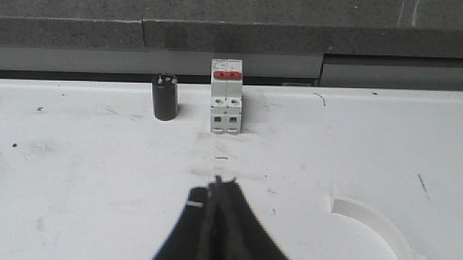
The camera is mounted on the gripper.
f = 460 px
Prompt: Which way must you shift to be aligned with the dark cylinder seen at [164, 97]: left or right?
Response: left

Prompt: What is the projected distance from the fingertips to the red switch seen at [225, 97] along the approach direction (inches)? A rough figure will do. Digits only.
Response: 15

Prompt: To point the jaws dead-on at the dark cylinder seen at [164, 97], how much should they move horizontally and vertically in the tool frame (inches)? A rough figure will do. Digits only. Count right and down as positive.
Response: [-2, 5]

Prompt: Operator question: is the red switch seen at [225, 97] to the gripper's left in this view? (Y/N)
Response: N

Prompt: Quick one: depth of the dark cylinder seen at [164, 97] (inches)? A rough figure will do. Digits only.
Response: 21

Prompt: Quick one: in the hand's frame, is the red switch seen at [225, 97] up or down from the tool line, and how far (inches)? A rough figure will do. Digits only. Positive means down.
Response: 5

